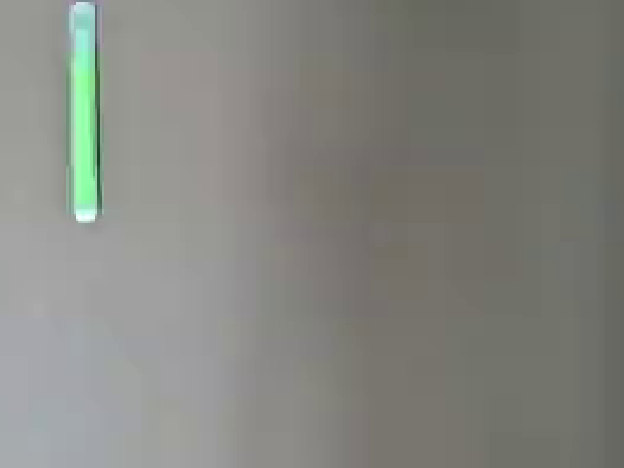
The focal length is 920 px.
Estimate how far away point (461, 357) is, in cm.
59.3
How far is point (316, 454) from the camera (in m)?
0.602
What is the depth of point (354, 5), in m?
0.566
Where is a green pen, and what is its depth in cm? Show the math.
Location: (81, 13)
Endpoints: (85, 1), (85, 222)
Size in the image = 222 - 1 = 221 px
Real size ≈ 13.6 cm
Distance = focal length · real size / size in the image = 920 · 13.6 / 221 = 56.6 cm
